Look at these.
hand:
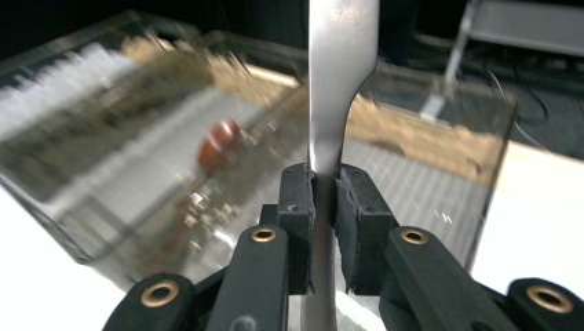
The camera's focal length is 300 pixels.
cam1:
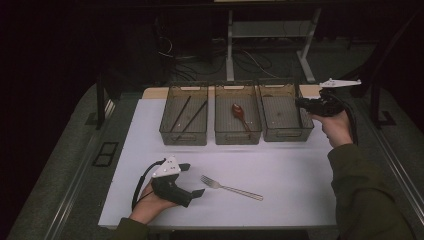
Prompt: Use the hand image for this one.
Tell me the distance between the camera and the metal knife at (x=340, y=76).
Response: 89mm

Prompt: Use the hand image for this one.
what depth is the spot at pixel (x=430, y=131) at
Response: 300mm

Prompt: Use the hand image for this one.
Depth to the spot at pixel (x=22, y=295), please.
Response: 240mm

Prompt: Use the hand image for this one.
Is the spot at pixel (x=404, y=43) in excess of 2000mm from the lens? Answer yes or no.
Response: no

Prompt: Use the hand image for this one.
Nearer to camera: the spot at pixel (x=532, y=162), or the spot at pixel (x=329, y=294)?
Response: the spot at pixel (x=329, y=294)

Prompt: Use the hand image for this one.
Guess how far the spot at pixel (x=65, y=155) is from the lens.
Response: 308mm

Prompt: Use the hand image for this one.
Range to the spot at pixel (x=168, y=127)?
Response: 363mm

